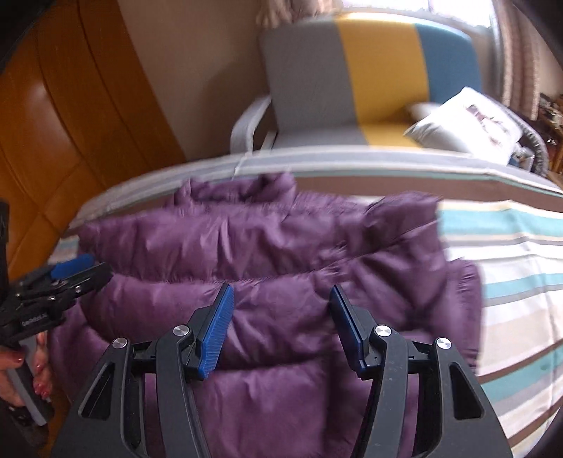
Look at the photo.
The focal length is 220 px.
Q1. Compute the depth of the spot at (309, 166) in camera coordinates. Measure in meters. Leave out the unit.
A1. 0.316

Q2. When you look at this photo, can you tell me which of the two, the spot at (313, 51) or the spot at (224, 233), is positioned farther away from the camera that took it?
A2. spot at (313, 51)

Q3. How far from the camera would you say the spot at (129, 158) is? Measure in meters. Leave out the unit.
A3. 1.042

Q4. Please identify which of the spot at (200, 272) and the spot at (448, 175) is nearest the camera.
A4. spot at (200, 272)

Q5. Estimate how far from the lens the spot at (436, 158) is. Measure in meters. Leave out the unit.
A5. 0.265

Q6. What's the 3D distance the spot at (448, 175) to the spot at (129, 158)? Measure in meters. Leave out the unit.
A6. 1.477

